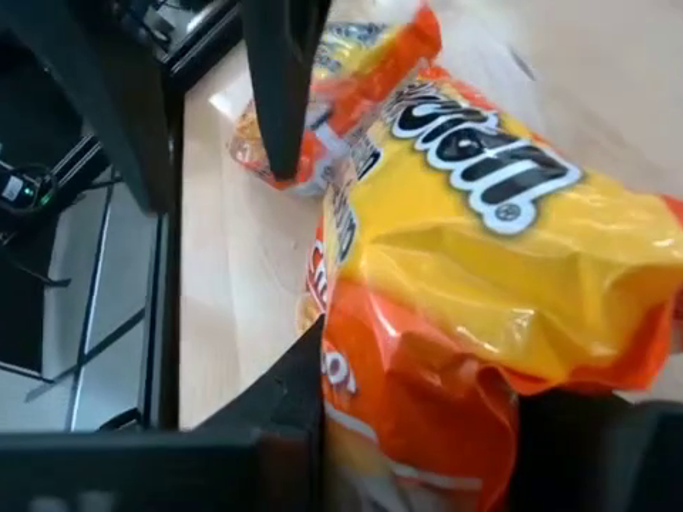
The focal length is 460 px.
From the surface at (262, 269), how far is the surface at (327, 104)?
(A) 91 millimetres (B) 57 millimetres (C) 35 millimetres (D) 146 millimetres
(A)
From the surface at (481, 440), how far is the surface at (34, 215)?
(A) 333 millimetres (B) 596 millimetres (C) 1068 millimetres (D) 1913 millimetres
(B)
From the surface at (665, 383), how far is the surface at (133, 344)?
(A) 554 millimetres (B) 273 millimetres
(B)
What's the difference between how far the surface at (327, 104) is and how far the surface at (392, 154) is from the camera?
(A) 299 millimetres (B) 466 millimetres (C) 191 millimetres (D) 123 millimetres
(D)
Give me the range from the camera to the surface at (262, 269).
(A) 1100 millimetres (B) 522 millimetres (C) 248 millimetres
(C)
